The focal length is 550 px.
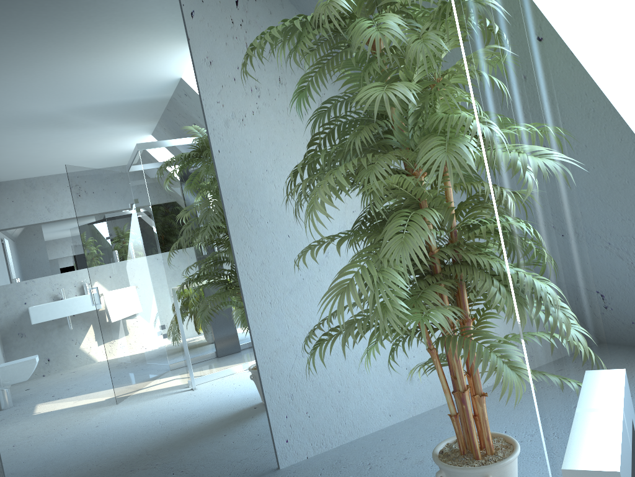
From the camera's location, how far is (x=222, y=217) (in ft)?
8.57

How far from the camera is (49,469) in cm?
225

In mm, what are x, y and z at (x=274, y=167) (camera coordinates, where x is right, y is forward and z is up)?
(-213, 2723, 352)

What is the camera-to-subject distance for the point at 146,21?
2.54 metres

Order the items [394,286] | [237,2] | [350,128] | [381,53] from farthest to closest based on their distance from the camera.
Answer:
[237,2] → [350,128] → [381,53] → [394,286]

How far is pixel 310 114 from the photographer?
283cm

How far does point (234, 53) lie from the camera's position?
2681 millimetres

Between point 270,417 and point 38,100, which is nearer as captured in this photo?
point 38,100

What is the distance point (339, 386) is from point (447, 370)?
67 cm

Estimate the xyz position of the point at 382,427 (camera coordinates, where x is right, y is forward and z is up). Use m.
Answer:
(0.34, 2.86, -0.98)

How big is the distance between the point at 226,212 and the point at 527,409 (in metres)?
1.76

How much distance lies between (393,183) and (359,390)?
1529mm

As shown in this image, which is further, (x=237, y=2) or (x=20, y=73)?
(x=237, y=2)

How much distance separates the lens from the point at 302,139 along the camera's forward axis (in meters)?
2.79

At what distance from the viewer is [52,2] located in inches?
93.7

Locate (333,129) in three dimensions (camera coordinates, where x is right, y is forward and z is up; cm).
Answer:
(6, 195, 39)

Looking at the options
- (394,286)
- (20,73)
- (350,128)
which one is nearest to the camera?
(394,286)

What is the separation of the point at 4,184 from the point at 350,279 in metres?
1.59

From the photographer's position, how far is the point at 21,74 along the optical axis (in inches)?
91.0

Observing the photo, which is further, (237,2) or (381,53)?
(237,2)

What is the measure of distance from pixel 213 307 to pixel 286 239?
1.59 feet

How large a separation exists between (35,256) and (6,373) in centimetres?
48

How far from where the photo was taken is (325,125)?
6.18 ft
